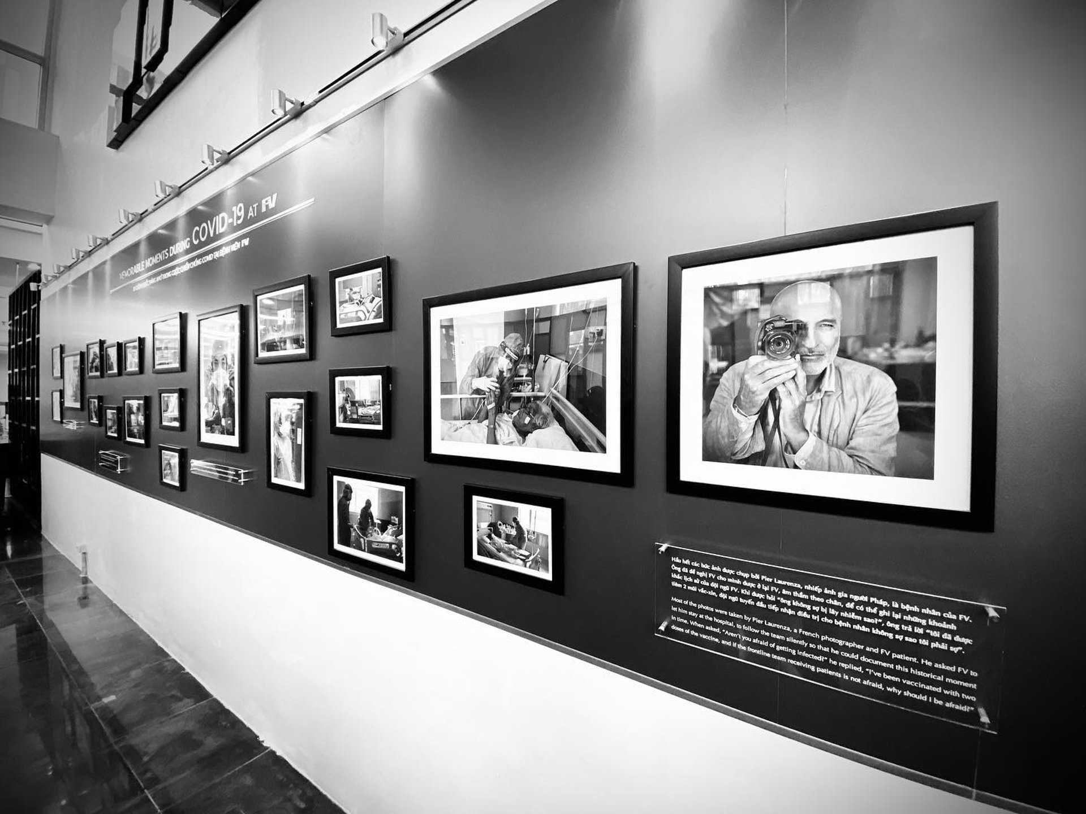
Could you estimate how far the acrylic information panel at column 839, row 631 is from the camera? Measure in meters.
~1.185 meters
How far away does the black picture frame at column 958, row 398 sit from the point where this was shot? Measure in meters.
~1.066 meters
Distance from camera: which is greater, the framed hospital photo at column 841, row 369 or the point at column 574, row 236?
the point at column 574, row 236
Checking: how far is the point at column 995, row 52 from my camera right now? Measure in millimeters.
~1036 millimeters
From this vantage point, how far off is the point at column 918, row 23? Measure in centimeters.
~109.6 centimeters
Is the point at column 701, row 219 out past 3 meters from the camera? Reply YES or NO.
NO
